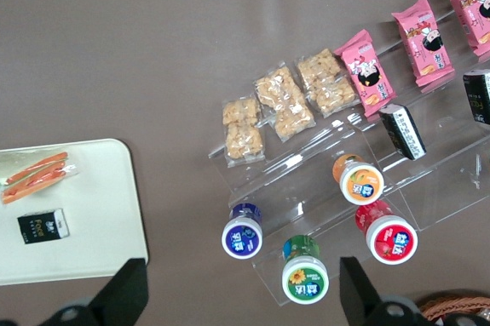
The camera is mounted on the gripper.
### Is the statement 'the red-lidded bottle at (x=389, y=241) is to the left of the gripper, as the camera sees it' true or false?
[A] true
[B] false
B

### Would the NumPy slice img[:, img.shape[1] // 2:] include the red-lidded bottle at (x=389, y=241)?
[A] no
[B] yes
B

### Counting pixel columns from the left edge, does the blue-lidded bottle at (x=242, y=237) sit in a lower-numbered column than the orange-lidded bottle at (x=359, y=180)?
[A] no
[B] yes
B

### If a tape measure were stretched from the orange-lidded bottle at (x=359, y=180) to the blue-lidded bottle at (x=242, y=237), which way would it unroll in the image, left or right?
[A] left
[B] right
A

